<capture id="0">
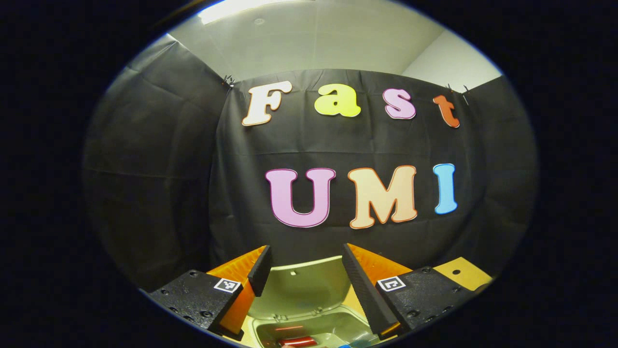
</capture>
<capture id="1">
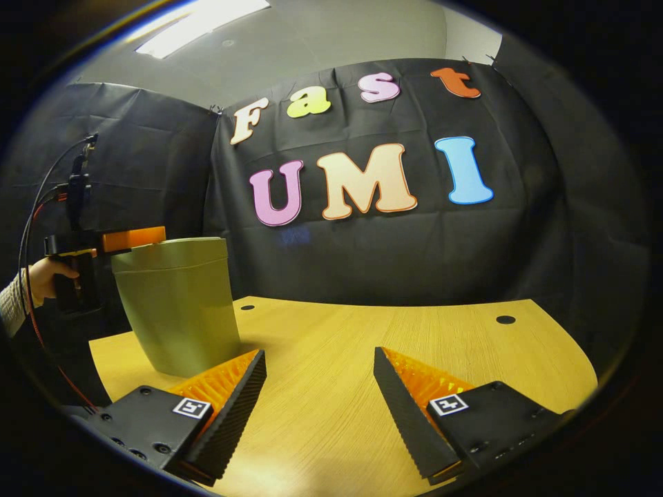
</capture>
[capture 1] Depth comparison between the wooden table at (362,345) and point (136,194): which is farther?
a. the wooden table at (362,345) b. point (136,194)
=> b. point (136,194)
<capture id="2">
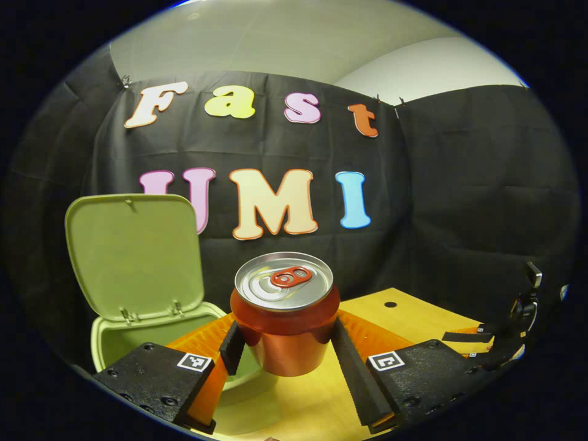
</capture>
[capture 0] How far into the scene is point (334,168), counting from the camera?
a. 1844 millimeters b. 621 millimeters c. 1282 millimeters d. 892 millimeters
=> b. 621 millimeters
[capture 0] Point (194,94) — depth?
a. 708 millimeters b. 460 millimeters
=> b. 460 millimeters
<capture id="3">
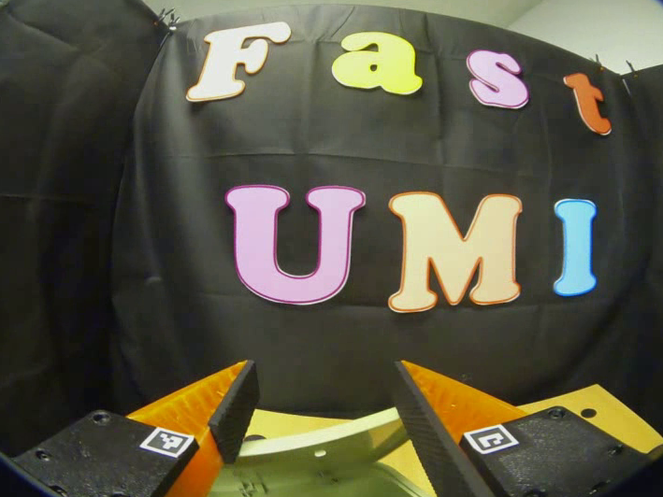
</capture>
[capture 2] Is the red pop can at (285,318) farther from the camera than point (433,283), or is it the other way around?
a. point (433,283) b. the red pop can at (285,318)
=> a. point (433,283)
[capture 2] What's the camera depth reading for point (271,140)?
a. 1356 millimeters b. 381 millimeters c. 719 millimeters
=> c. 719 millimeters
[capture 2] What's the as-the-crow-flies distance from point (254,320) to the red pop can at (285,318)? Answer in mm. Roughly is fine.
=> 16 millimeters
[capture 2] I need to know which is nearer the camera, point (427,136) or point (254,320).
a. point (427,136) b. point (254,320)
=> b. point (254,320)
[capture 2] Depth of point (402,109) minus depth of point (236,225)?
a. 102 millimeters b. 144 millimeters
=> b. 144 millimeters
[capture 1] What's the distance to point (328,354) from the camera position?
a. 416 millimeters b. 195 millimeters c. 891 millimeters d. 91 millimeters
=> a. 416 millimeters
